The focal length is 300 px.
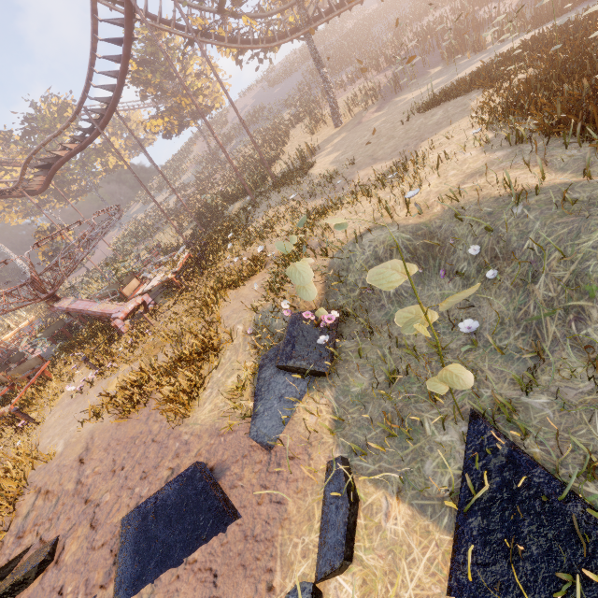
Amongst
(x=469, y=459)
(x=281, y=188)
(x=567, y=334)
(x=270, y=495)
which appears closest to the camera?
(x=469, y=459)

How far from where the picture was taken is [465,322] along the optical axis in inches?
142

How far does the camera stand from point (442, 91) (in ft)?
40.6

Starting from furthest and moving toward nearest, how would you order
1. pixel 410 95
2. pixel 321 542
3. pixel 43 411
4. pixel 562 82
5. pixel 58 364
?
pixel 410 95 > pixel 58 364 > pixel 43 411 > pixel 562 82 > pixel 321 542

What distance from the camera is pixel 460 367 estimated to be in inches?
102

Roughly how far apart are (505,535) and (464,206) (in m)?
3.93

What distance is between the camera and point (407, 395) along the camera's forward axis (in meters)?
3.57

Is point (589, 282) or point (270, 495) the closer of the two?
point (589, 282)

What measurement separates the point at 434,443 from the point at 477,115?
8277 millimetres

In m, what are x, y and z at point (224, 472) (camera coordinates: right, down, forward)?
(-1.03, 2.40, 4.14)

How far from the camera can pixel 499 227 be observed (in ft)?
12.3

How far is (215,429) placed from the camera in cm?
495

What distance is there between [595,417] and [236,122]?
2377 inches

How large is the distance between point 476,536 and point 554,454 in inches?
38.3

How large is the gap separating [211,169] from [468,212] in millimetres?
44124

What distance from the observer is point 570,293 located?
3012 mm

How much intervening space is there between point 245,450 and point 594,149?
618 cm

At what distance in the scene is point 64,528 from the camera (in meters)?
4.94

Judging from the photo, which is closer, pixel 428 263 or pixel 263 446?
pixel 263 446

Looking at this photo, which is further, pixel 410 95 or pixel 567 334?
pixel 410 95

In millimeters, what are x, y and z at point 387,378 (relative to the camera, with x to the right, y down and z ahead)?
(1185, 1072, 4012)

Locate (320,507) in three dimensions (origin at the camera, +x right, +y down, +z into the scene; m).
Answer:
(0.22, 2.19, 3.14)

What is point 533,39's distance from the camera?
10.9 metres
